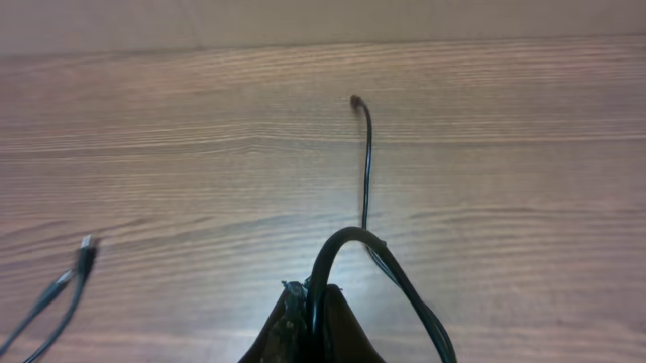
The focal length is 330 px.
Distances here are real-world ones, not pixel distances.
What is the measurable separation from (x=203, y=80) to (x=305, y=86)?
142mm

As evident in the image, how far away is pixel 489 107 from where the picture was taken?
1.357 ft

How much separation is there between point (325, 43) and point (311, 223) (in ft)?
0.86

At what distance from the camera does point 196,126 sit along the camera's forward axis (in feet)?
1.38

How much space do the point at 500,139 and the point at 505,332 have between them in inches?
8.49

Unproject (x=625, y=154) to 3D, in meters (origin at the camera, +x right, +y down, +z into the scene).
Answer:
(0.357, -0.029, 0.380)

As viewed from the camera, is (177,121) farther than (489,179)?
Yes

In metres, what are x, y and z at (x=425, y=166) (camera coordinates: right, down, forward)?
(0.123, -0.015, 0.385)

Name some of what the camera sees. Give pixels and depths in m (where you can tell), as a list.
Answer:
- single cable [366, 161]
- plug [354, 101]: 0.425 m

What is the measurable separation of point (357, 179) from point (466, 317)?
0.18 meters

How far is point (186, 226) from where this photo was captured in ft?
1.20

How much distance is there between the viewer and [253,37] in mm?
456

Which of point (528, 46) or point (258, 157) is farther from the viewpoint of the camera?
point (528, 46)

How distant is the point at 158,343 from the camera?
0.32 m

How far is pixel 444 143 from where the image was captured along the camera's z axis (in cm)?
39.5

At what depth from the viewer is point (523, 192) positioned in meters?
0.37

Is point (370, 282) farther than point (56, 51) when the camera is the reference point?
No

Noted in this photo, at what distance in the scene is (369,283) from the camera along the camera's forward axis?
335 millimetres
